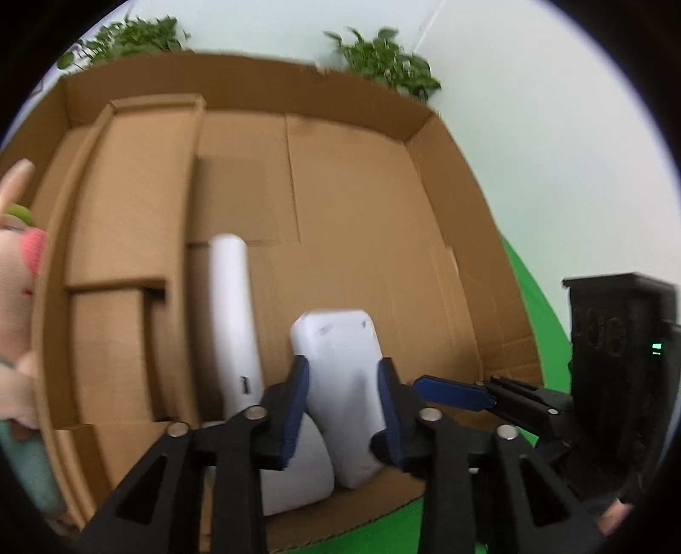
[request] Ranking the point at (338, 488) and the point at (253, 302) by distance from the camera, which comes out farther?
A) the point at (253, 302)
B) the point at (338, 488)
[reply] A)
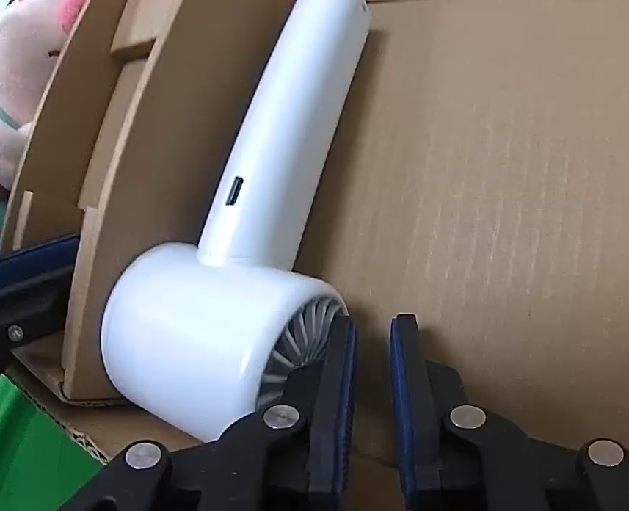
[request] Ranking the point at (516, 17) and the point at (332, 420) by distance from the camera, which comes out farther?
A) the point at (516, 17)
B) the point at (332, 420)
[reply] A)
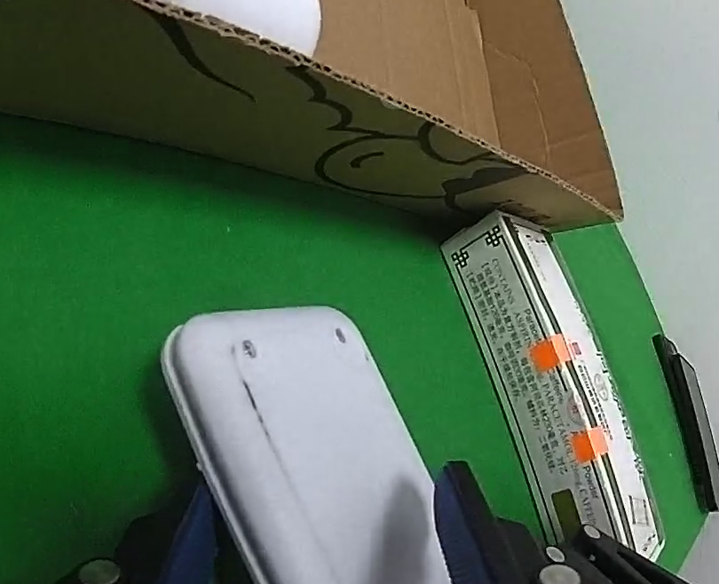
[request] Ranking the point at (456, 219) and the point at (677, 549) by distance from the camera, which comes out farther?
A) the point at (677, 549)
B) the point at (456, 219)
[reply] A)
